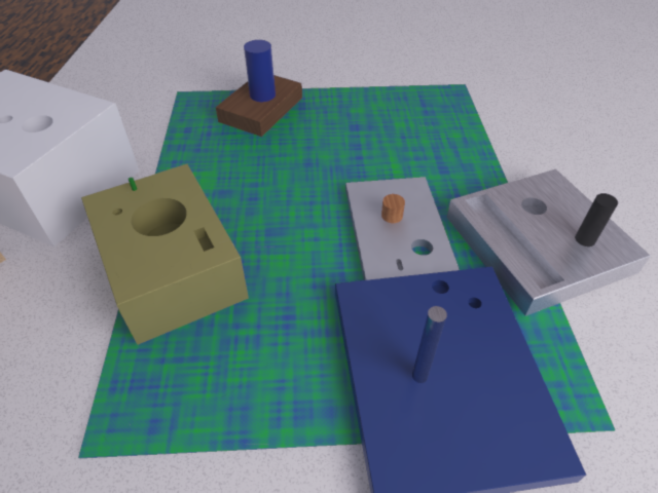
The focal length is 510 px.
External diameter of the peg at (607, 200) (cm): 1.5
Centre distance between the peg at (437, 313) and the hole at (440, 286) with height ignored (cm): 7.4
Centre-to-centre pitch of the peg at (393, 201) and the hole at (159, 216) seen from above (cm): 17.9
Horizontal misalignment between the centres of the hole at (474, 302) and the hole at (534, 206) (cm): 11.1
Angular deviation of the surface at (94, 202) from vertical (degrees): 90
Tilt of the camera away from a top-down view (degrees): 42
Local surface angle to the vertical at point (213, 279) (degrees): 0
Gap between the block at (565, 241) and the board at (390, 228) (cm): 0.9
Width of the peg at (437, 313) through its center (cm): 1.0
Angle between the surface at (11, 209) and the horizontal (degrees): 90
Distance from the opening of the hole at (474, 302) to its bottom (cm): 0.6
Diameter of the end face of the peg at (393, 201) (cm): 1.8
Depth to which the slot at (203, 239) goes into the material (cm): 0.9
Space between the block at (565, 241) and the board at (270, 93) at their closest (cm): 20.2
